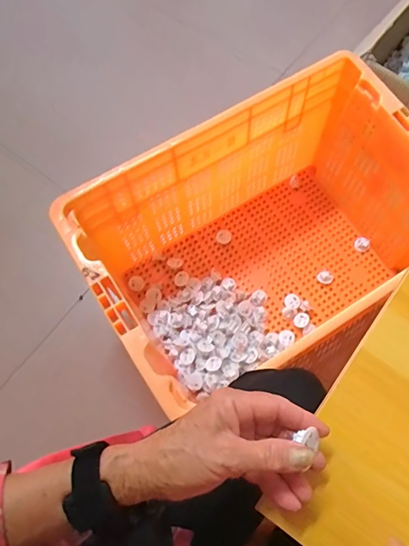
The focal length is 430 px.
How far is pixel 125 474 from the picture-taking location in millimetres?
306

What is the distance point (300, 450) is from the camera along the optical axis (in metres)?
0.298

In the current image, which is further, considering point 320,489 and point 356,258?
point 356,258

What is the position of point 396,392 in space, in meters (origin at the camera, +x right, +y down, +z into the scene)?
(0.175, 0.109, 0.375)

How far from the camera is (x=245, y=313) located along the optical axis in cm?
88.7

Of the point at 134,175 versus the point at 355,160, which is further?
the point at 355,160

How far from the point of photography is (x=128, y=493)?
0.309 meters

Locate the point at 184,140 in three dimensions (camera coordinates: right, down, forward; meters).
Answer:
(-0.031, -0.215, 0.721)

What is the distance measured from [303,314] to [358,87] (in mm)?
436

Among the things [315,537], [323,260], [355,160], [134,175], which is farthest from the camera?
[323,260]

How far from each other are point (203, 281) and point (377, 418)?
1.947 feet

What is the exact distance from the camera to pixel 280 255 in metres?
0.953

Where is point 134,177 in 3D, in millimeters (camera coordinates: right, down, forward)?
(-112, -155, 722)

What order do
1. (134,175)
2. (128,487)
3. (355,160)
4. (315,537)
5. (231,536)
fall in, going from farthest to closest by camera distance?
(355,160)
(134,175)
(231,536)
(315,537)
(128,487)

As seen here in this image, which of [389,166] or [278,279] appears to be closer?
[389,166]

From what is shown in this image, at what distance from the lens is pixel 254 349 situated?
33.56 inches

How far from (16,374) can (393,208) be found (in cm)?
81.7

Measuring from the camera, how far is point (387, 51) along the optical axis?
1071 millimetres

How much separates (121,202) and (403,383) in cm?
53.3

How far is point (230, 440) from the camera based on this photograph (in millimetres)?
302

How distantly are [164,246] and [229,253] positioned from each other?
14.4 centimetres

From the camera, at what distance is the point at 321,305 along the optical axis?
0.903m

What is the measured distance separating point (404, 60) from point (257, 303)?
0.747 meters
